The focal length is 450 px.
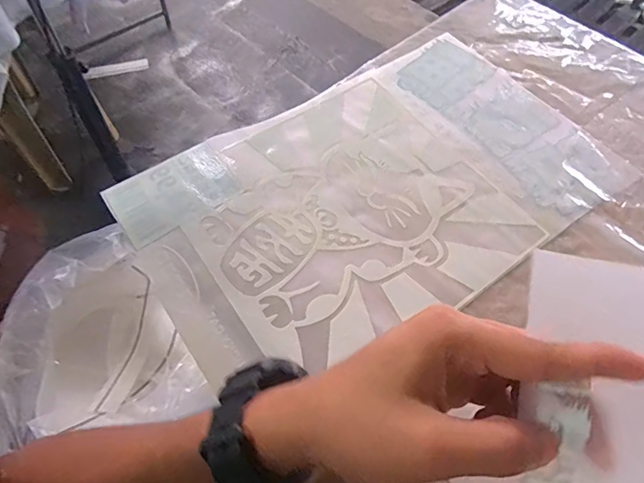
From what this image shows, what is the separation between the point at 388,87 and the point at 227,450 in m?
0.380

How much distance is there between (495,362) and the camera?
0.624 ft

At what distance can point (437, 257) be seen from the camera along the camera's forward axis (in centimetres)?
36.4

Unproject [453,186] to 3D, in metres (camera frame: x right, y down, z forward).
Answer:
(0.121, -0.051, 0.399)

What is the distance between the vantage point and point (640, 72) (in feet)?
1.602

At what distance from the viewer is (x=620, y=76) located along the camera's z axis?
1.585 feet

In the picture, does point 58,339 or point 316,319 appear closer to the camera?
point 316,319

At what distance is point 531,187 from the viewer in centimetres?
40.1

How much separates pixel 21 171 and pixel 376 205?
4.570 ft

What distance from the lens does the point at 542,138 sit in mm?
433

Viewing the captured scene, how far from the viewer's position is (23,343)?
0.749 meters

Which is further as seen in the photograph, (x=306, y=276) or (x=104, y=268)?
(x=104, y=268)

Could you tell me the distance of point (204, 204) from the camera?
0.391 meters

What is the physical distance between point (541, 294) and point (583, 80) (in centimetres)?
39.8

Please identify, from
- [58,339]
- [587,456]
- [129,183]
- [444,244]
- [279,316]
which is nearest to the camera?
[587,456]

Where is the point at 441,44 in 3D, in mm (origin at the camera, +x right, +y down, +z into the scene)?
(141, -231, 505)

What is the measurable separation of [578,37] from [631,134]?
0.544 feet

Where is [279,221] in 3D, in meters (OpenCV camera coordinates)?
(-0.033, -0.018, 0.380)

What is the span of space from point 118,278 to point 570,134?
75.3 cm

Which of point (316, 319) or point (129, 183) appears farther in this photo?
point (129, 183)

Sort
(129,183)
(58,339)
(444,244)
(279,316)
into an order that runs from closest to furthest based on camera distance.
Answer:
(279,316) → (444,244) → (129,183) → (58,339)

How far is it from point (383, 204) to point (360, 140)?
0.243ft

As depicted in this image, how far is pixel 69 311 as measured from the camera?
797mm
